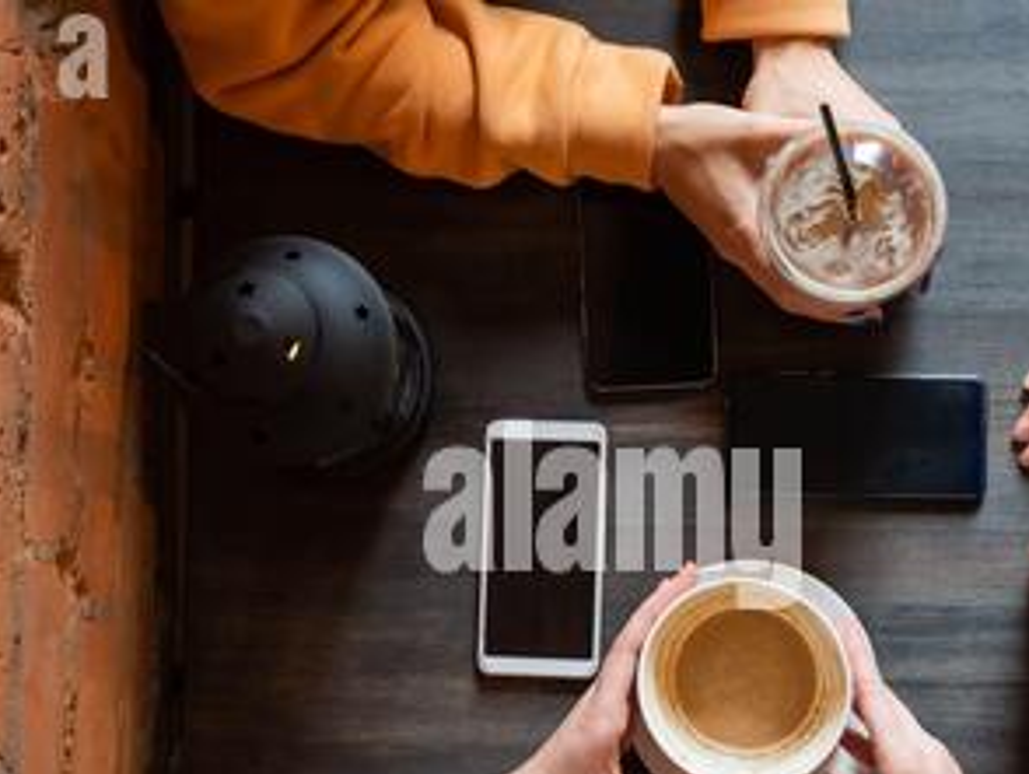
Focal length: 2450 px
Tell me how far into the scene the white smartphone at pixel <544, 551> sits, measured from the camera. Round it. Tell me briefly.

In this image, the depth of the white smartphone at pixel <544, 551> is roughly 1.4 metres.

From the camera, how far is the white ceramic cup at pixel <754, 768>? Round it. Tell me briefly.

The depth of the white ceramic cup at pixel <754, 768> is 1.3 metres.

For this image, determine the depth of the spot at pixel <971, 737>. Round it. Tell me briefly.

The camera is separated from the spot at pixel <971, 737> by 1.4 metres.

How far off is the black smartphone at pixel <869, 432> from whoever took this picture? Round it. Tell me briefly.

The z-distance from the camera to the black smartphone at pixel <869, 432> is 1.4 metres.

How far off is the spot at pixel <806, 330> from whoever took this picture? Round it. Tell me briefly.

From the viewpoint of this photo, the spot at pixel <806, 330> is 1.4 metres away.

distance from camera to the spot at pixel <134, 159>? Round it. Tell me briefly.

Measured from the camera, the spot at pixel <134, 159> is 1.4 metres away.

